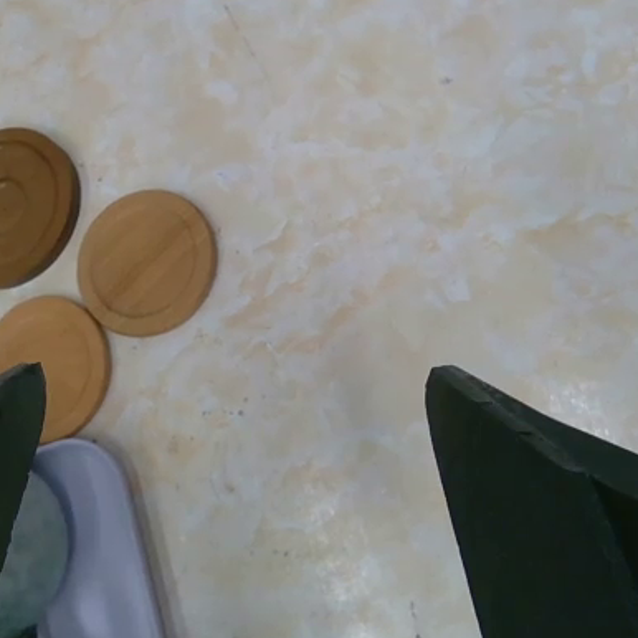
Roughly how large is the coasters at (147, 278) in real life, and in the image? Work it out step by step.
True size ≈ 8.9 cm
Opposite edges: (147, 190), (147, 336)
Apparent size = 336 − 190 = 146 px
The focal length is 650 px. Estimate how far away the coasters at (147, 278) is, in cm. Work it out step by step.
Depth = focal length × true size / apparent size = 650 × 8.9 / 146 = 39.6 cm
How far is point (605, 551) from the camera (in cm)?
7.6
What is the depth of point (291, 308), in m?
0.36
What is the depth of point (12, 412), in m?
0.13
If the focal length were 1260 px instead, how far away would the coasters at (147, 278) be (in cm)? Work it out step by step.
Depth = focal length × true size / apparent size = 1260 × 8.9 / 146 = 76.8 cm
